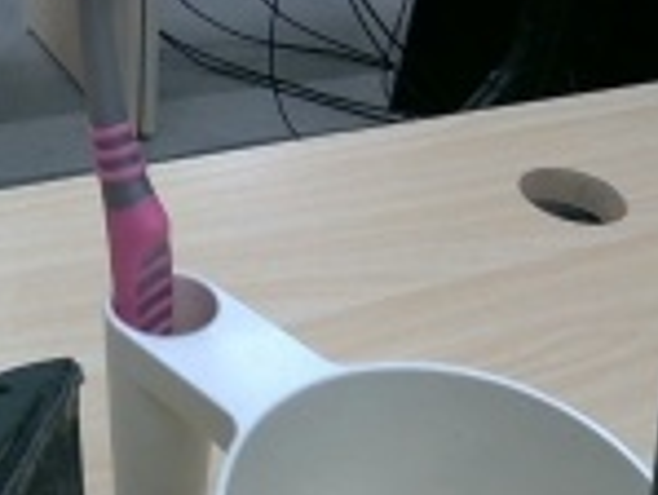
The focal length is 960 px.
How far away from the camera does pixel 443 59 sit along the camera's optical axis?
151.5 centimetres

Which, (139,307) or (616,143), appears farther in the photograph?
(616,143)

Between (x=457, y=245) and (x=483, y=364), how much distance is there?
2.96 inches

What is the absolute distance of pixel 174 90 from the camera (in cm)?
187.6

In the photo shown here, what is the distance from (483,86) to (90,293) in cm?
124.8

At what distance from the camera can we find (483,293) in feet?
1.19

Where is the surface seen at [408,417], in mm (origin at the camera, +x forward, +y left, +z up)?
(166, -14, -30)

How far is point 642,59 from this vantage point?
4.523 ft

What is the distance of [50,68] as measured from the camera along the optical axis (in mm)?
1936

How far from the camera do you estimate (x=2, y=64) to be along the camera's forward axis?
192.1 centimetres

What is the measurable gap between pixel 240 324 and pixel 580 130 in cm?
36.5

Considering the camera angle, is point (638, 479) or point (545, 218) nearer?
point (638, 479)

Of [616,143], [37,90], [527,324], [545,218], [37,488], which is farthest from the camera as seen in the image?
[37,90]

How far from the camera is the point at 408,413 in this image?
6.53 inches

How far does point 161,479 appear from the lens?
0.18 metres

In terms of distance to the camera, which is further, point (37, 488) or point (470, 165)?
point (470, 165)

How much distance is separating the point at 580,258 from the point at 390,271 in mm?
83

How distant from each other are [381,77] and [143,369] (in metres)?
1.87

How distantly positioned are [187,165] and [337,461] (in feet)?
0.86

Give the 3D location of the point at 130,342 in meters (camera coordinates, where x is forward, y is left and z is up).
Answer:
(0.165, 0.035, -0.017)

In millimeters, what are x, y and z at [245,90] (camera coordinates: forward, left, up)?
(1913, 166, 301)

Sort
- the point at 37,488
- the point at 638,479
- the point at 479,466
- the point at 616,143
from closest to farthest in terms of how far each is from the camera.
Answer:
the point at 37,488 < the point at 638,479 < the point at 479,466 < the point at 616,143

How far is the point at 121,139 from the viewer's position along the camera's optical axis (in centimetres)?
15.9
